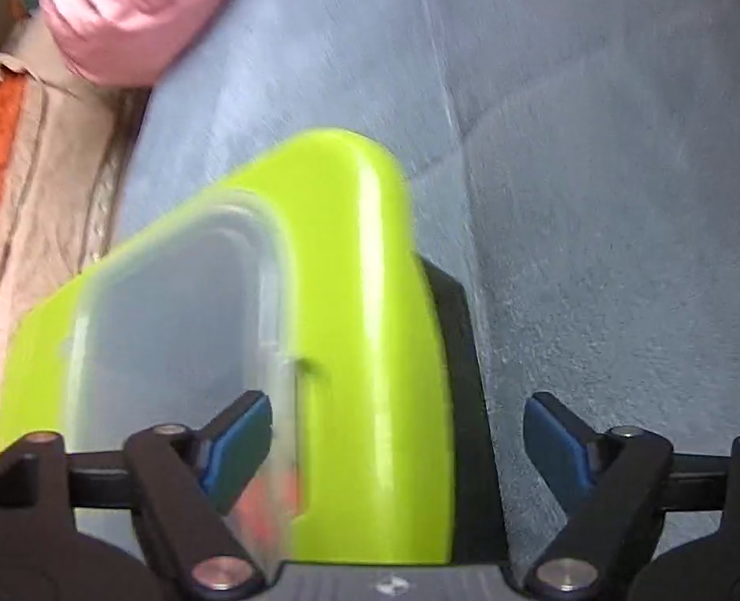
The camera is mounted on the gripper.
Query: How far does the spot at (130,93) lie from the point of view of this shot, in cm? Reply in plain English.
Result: Seen from the camera, the spot at (130,93) lies at a depth of 109.9 cm.
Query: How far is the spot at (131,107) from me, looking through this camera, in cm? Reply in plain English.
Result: Looking through the camera, the spot at (131,107) is about 109.8 cm away.
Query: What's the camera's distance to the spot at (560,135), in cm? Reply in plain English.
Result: In this image, the depth of the spot at (560,135) is roughly 28.7 cm.
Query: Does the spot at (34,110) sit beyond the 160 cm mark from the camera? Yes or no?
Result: No
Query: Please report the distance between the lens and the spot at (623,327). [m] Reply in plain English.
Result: Seen from the camera, the spot at (623,327) lies at a depth of 0.240 m.
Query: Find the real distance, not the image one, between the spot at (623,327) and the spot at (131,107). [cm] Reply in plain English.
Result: In the real scene, the spot at (623,327) and the spot at (131,107) are separated by 112.6 cm, point to point.
